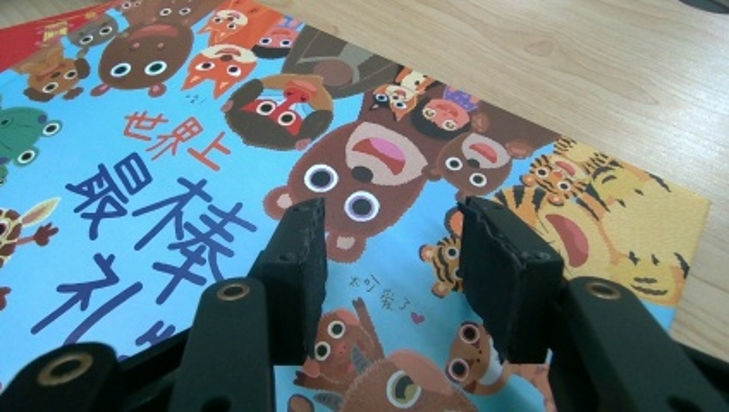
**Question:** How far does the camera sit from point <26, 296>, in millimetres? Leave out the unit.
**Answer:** 113

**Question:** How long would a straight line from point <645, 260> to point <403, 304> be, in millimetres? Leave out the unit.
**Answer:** 72

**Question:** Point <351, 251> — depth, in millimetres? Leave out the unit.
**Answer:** 115

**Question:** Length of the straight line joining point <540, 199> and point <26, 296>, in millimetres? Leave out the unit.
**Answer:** 163

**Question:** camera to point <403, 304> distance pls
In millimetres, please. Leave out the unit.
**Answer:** 106

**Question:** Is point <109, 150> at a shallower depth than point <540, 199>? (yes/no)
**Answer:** no

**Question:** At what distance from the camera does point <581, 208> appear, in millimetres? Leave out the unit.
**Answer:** 118

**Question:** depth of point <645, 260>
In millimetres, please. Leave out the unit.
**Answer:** 108

